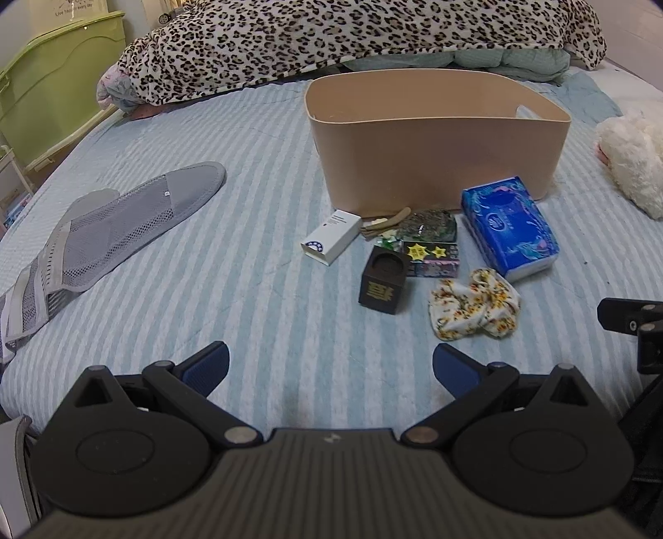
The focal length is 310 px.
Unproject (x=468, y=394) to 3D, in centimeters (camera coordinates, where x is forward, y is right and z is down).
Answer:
(7.4, 3.7, 3.4)

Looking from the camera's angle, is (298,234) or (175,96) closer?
(298,234)

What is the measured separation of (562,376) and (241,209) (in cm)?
36.6

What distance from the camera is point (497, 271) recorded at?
248mm

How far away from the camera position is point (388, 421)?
0.20 metres

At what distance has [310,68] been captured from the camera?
0.66 m

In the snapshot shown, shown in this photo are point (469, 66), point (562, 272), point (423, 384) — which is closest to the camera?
point (423, 384)

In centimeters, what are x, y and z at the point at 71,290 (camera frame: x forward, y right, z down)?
(30.0, -34.6, 2.7)

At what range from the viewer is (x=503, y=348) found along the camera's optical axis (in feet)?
0.72

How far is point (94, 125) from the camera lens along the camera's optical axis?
2.678 ft

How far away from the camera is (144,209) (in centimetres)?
38.5

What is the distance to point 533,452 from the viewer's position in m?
0.05

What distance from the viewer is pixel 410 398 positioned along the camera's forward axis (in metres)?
0.21

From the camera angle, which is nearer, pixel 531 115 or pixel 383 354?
pixel 383 354

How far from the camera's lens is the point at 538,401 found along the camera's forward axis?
63 mm

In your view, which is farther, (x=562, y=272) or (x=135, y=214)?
(x=135, y=214)

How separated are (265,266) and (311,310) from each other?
0.241ft

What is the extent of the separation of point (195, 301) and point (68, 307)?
21.7 centimetres

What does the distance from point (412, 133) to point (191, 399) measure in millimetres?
252

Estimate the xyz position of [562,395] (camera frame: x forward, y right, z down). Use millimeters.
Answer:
(71, 72, 39)

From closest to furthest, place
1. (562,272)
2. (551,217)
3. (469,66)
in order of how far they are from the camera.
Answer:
(562,272), (551,217), (469,66)

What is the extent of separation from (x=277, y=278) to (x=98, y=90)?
0.99 meters

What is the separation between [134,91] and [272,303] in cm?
91.0
